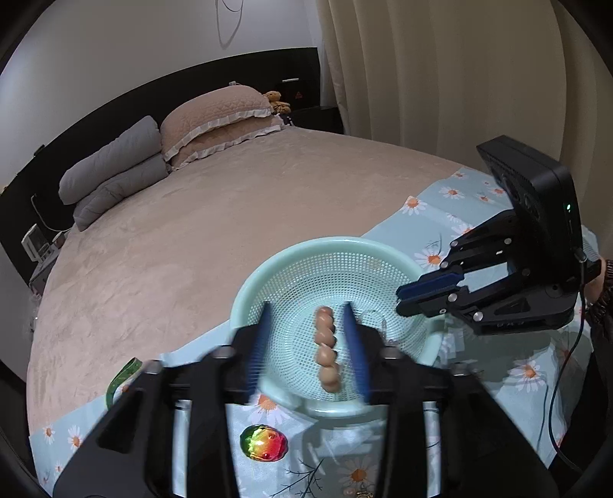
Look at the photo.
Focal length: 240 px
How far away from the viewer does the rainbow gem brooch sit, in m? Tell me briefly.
0.167 m from the camera.
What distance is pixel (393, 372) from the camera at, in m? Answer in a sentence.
It's roughly 0.074 m from the lens.
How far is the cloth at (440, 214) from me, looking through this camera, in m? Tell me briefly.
0.394 m, roughly.
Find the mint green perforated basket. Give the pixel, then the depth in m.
(267, 268), 0.271 m
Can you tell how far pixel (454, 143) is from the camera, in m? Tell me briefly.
Maybe 0.955 m.
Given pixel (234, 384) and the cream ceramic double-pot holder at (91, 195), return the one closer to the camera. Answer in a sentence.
I'd need a view that shows the cream ceramic double-pot holder, and this one doesn't.
